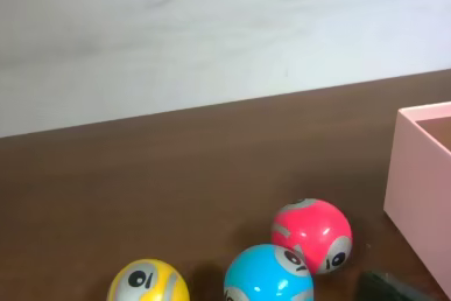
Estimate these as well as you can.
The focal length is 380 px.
Input: how far from the blue ball at <267, 289> are the gripper tips right now
In millimetres, please. Reply in plain English.
Output: Distance from the fingertips to the blue ball at <267, 289>: 156 mm.
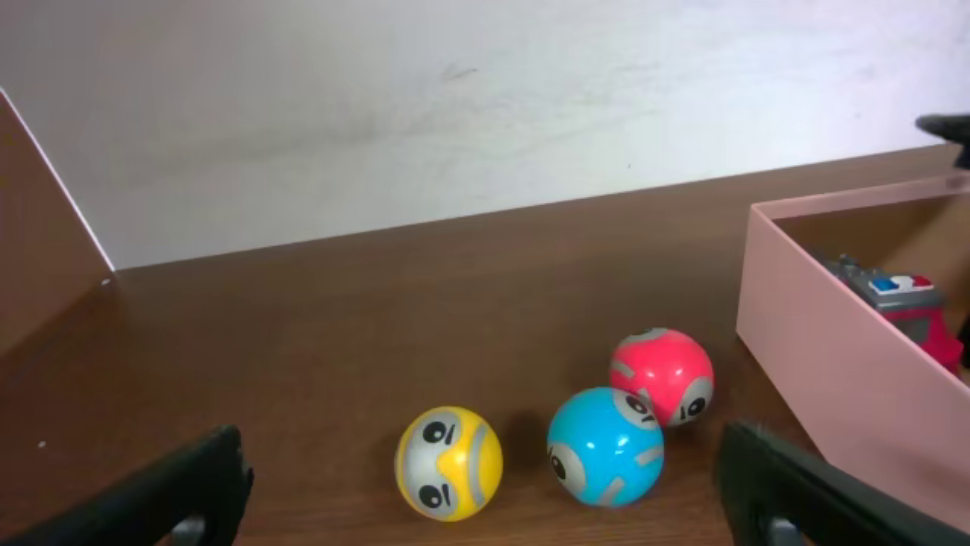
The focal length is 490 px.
Input: how far from the blue ball at <603, 445> are the gripper tips right now
In millimetres, please. Reply in plain English.
Output: Distance from the fingertips to the blue ball at <603, 445>: 156 mm.
